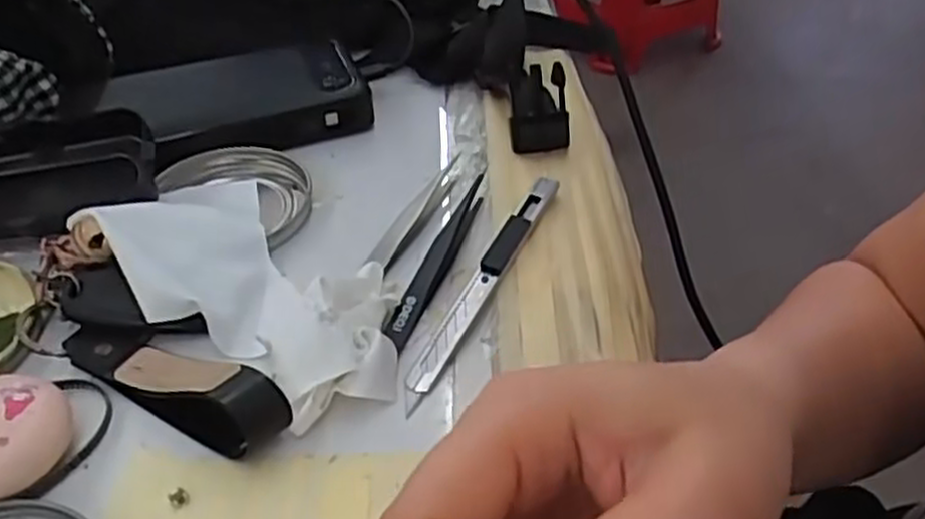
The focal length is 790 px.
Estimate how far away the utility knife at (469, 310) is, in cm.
33.1
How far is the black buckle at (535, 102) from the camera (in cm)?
39.9
